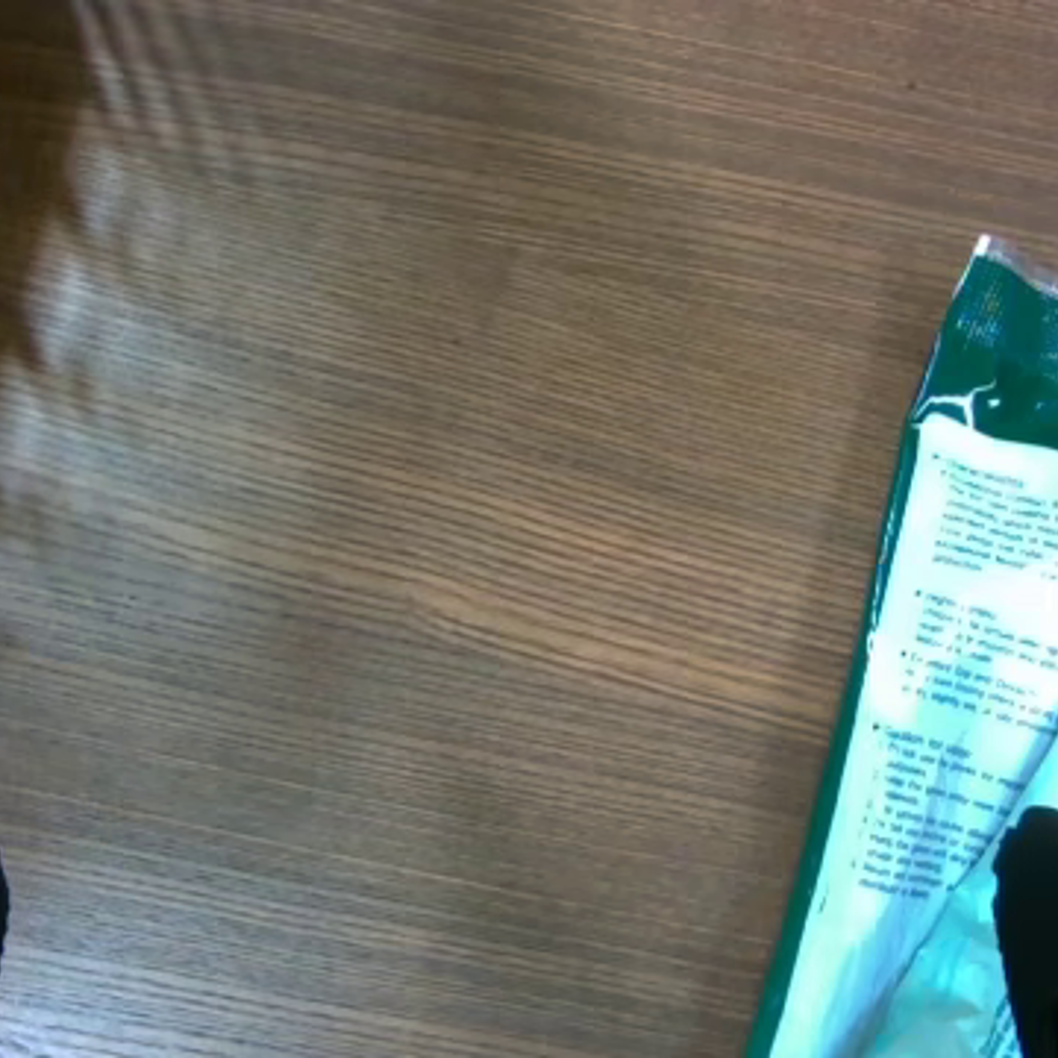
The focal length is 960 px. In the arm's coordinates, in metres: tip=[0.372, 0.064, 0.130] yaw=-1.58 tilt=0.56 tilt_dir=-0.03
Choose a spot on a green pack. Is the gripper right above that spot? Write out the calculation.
Green pack: pixel (1033, 589)
Going straight down, the gripper lands at: (480, 728)
Error right in the picture ≈ 0.133 m
Error up in the picture ≈ 0.035 m
Picture right, in the arm's axes = (cos(yaw), sin(yaw)) = (cos(-1.58), sin(-1.58)) = (-0.009, -1.000)
Picture up, in the arm's axes = (-sin(yaw), cos(yaw)) = (1.000, -0.009)
Move = error right × picture right + error up × picture up = 0.133 × (-0.009, -1.000) + 0.035 × (1.000, -0.009) = (0.034, -0.133) m
Goal = tip + move = (0.372, 0.064) + (0.034, -0.133) = (0.406, -0.069) m
Length of the move = √(0.034² + (-0.133)²) = 0.137 m
Lined up (within 0.02 m)? 0.137 ≥ 0.02, so no
